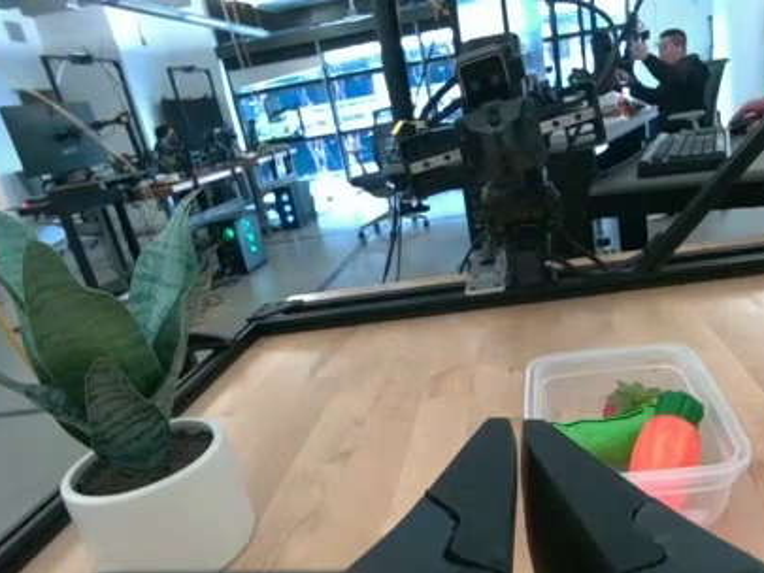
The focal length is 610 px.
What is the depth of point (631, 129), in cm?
125.7
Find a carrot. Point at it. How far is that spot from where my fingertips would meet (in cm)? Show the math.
Where the fingertips would meet: at (521, 452), depth ≈ 11.0 cm
Carrot: at (668, 442), depth ≈ 36.5 cm
Forward = object depth - fingertip depth = 36.5 - 11.0 = 25.5 cm
Right of the fingertips ≈ 11.2 cm
Down from the fingertips ≈ 3.9 cm
Distance = sqrt(forward^2 + right^2 + down^2) = sqrt(25.5^2 + 11.2^2 + 3.9^2) = 28.1 cm
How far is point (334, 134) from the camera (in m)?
5.156
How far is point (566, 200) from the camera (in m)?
1.030
